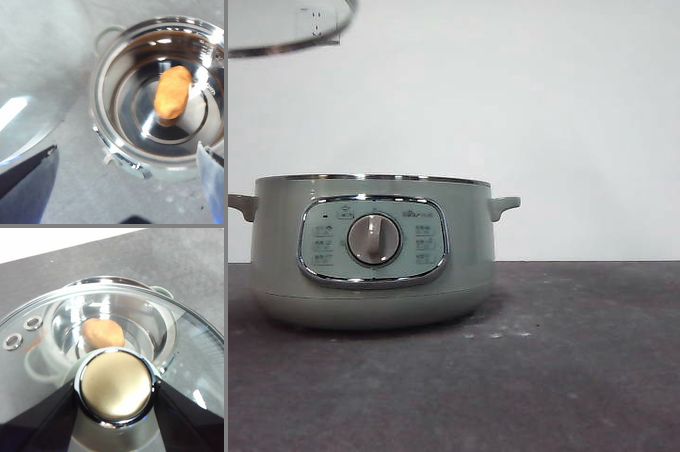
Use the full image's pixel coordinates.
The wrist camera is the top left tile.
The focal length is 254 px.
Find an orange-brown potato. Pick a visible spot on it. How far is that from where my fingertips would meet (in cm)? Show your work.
Where the fingertips would meet: pixel (132, 151), depth ≈ 13.4 cm
Orange-brown potato: pixel (172, 92), depth ≈ 38.9 cm
Forward = object depth − fingertip depth = 38.9 − 13.4 = 25.5 cm
Right of the fingertips ≈ 6.2 cm
Down from the fingertips ≈ -4.1 cm
Total distance = √(forward² + right² + down²) = √(25.5² + 6.2² + (-4.1)²) = 26.6 cm
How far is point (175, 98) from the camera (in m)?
0.39
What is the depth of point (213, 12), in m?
0.56
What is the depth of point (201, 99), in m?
0.45
